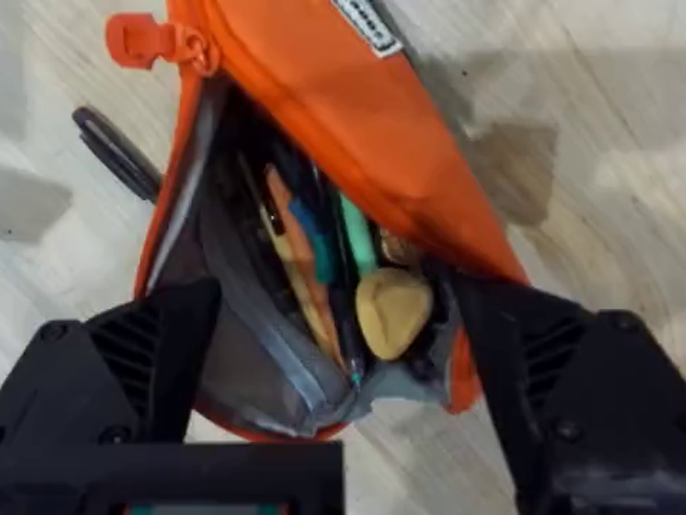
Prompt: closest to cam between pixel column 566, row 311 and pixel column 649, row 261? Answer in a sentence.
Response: That's pixel column 566, row 311.

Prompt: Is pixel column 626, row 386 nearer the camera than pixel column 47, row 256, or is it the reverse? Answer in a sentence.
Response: That would be pixel column 626, row 386.

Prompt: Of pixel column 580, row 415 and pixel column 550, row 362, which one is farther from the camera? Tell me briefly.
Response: Pixel column 550, row 362.

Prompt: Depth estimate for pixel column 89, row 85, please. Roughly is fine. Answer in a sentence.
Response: Its depth is about 268 millimeters.

